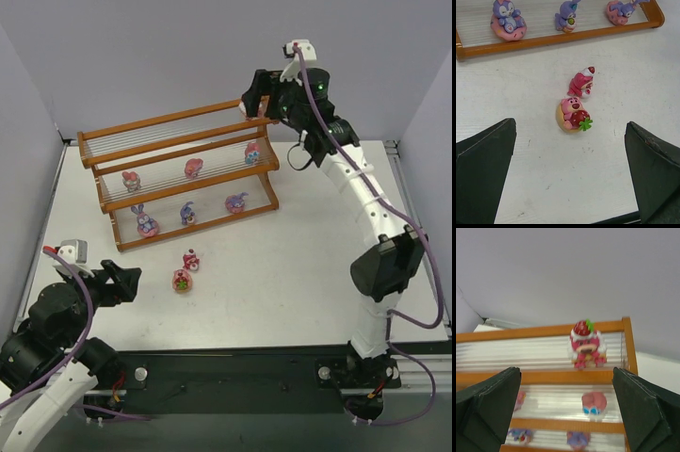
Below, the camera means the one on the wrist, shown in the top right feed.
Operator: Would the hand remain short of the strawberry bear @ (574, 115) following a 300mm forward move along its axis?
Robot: no
